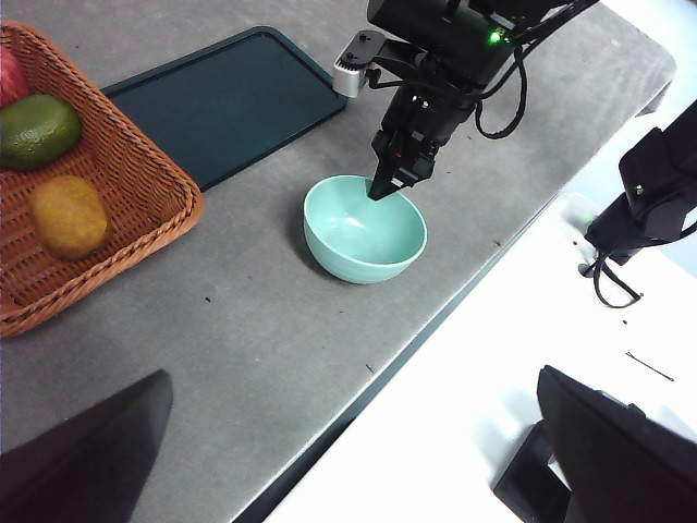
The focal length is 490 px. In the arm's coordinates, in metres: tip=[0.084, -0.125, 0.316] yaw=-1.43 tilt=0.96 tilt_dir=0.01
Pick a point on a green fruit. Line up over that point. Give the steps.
Green fruit: pixel (39, 125)
Where the gripper would land: below the picture
Error right in the picture: about -0.236 m
Error up in the picture: about 0.292 m
Picture right, in the arm's axes = (cos(yaw), sin(yaw)) = (cos(-1.43), sin(-1.43)) = (0.140, -0.990)
Picture up, in the arm's axes = (-sin(yaw), cos(yaw)) = (0.990, 0.140)
Move = error right * picture right + error up * picture up = -0.236 * (0.140, -0.990) + 0.292 * (0.990, 0.140) = (0.256, 0.275) m
Goal = tip + move = (0.084, -0.125) + (0.256, 0.275) = (0.340, 0.150) m
Length of the move = sqrt(0.256^2 + 0.275^2) = 0.376 m
Lined up before the move (within 0.02 m)? 0.376 >= 0.02, so no
